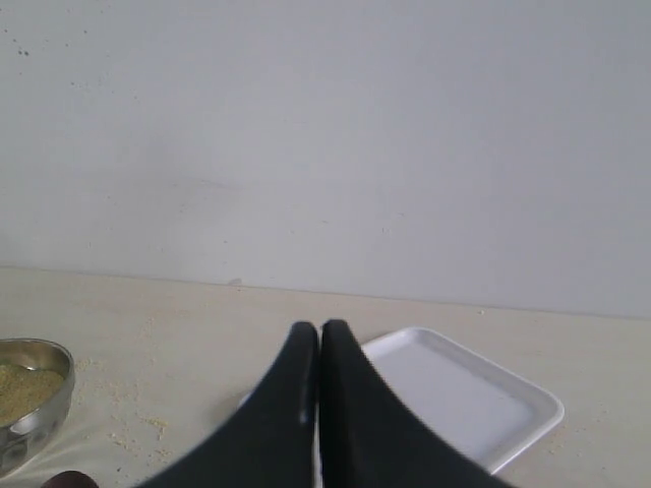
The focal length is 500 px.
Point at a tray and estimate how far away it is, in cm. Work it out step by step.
Pixel: (458, 390)
Opposite edges: (382, 335), (534, 443)
Size in the image = √((534 − 382)² + (443 − 335)²) = 186 px
Actual size ≈ 19.6 cm
Distance = focal length × actual size ÷ size in the image = 500 × 19.6 ÷ 186 = 52.7 cm
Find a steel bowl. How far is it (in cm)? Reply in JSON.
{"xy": [41, 408], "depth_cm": 37.0}
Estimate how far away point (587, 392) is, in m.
0.52
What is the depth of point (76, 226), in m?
0.74
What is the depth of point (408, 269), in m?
0.69
